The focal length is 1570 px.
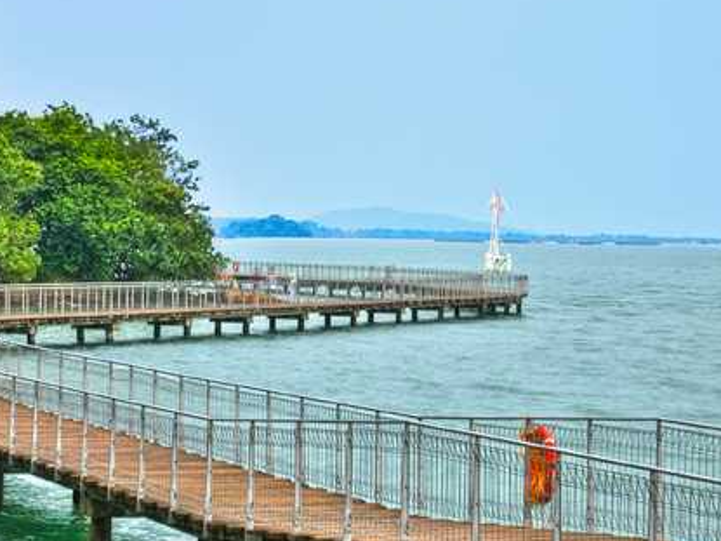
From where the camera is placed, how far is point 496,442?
18039mm

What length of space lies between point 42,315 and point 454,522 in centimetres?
5171

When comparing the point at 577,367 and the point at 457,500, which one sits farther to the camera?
the point at 577,367

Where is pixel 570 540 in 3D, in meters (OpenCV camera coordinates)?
(2.62, 3.38, 20.09)

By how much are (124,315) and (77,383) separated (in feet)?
78.8

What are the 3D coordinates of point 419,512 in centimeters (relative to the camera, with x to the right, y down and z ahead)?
(76, 316, 2079)

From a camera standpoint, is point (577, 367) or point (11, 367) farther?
point (577, 367)

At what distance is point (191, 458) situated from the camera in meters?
27.6

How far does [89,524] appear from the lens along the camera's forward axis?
28.1 m

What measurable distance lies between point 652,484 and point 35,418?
1461cm

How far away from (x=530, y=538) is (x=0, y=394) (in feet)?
52.2

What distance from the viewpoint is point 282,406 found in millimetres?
47173

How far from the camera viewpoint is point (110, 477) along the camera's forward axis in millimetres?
25001

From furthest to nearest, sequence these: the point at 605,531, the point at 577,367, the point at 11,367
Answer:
the point at 577,367 > the point at 11,367 > the point at 605,531

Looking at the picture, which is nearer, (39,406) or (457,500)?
(457,500)

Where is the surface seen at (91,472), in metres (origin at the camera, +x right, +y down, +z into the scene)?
(-4.47, 3.35, 25.92)

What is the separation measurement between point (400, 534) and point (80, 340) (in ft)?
185

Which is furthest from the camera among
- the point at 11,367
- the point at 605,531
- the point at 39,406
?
the point at 11,367

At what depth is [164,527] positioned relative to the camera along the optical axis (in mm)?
30546

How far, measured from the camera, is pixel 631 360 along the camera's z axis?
7947 cm

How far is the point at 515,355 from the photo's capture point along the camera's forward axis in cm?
7832

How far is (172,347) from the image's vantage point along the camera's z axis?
76705 millimetres

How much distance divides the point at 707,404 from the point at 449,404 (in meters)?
11.0
